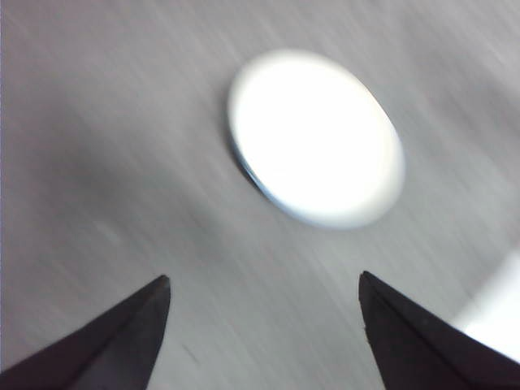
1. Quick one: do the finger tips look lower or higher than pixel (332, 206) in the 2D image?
lower
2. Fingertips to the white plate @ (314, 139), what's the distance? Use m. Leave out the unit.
0.336
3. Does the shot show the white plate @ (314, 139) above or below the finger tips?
above
